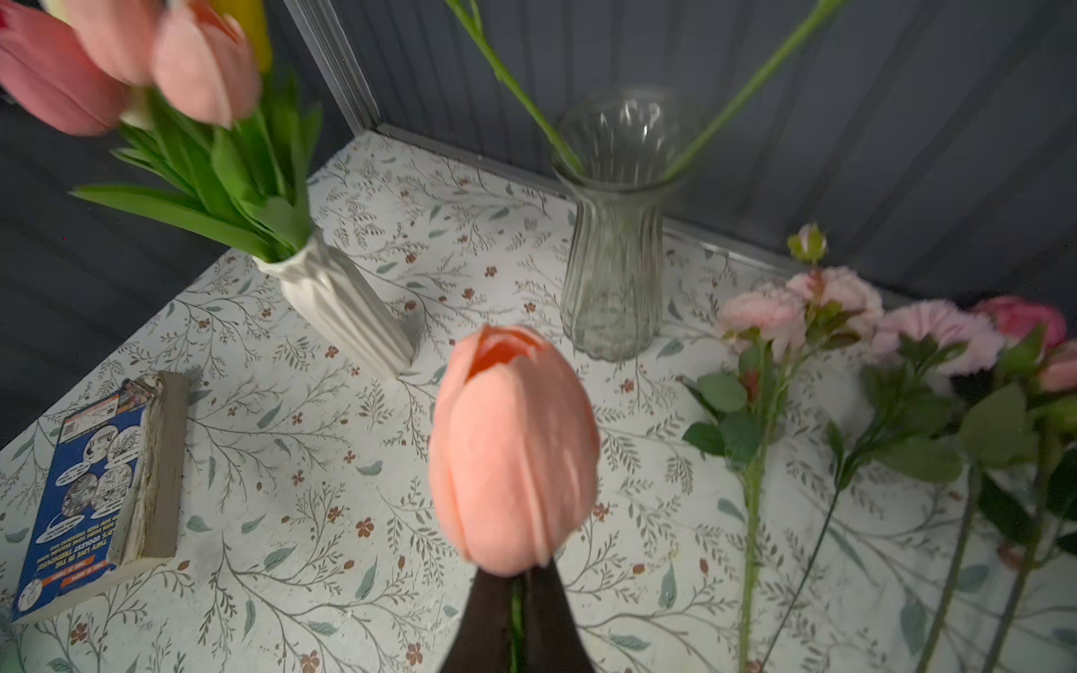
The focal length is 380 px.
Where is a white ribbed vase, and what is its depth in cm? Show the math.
Location: (327, 288)
Edge pixels: (315, 327), (366, 281)
Apparent size = √((366 − 315)² + (327 − 281)²) = 69 px
Real size ≈ 5.6 cm
Depth = focal length × real size ÷ apparent size = 380 × 5.6 ÷ 69 = 30.8 cm
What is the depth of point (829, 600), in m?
0.277
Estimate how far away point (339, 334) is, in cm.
33.6
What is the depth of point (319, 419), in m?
0.415
